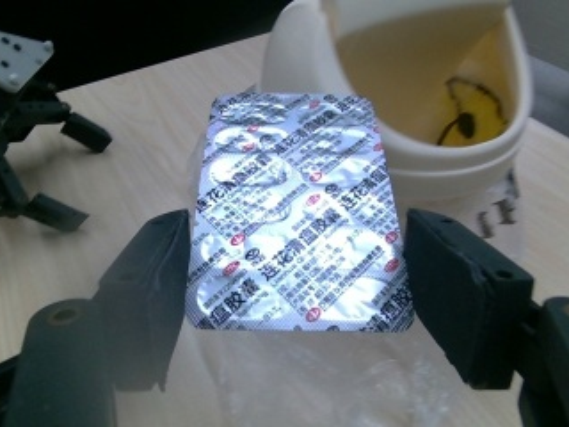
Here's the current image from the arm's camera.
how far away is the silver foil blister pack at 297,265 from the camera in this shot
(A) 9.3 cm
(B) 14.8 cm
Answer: A
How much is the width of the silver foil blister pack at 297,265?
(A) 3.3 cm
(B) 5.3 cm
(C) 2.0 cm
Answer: B
